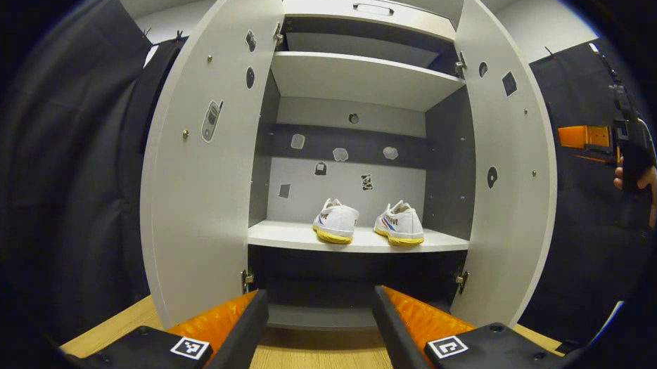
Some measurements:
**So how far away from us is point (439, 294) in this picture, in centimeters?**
46.3 centimeters

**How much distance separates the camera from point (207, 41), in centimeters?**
15.1 centimeters

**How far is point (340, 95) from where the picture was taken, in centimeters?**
61.4 centimeters

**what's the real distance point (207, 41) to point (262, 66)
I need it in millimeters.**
212 millimeters

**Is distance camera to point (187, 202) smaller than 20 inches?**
yes

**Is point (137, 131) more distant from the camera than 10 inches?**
yes

